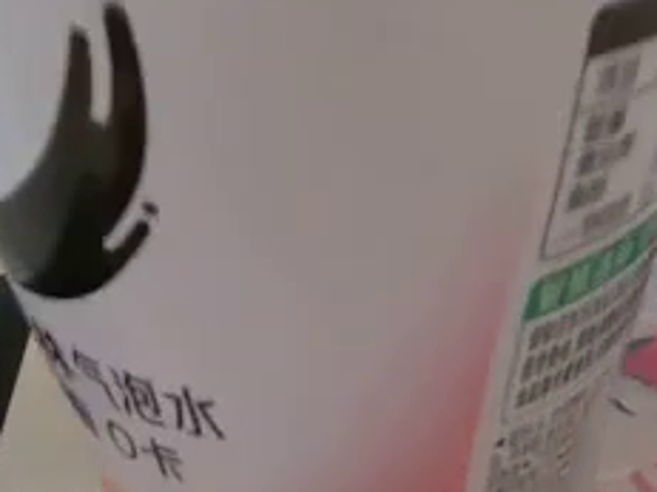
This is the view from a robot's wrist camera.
Estimate the distance between the camera and the surface at (223, 447). A rough figure will do. Reply in plain English.
Answer:
That's 7 centimetres.
What distance is the surface at (416, 476) from the camera at? A rough figure will do. Reply in plain English.
Answer:
Estimated at 7 centimetres.
Tell me how far into the scene the surface at (163, 226) sits, measured from the camera. A rough figure will do. Reply in plain English.
Answer:
Around 6 centimetres.
what depth is the surface at (314, 291) at
A rough figure will do. Reply in plain English.
Answer:
About 6 centimetres from the camera.
